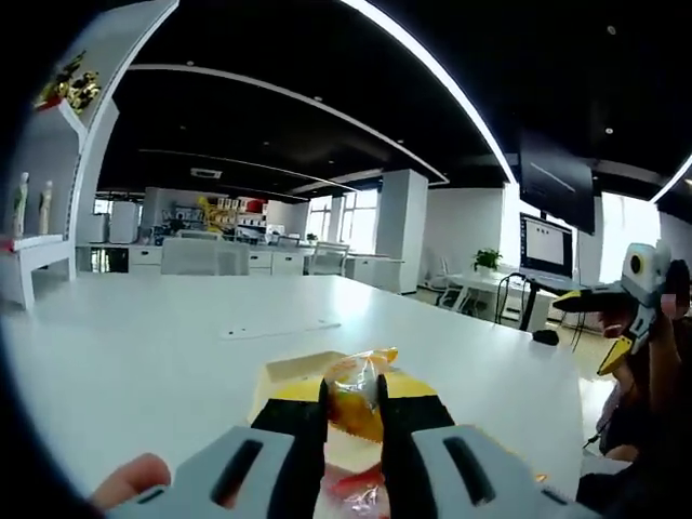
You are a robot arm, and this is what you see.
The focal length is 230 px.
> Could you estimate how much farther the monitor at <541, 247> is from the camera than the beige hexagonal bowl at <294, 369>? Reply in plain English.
0.40 metres more distance.
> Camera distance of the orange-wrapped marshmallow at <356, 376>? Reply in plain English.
0.10 metres, roughly.
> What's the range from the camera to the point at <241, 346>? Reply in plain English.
0.36 metres or so.
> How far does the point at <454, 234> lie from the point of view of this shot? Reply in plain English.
It's about 4.53 metres away.
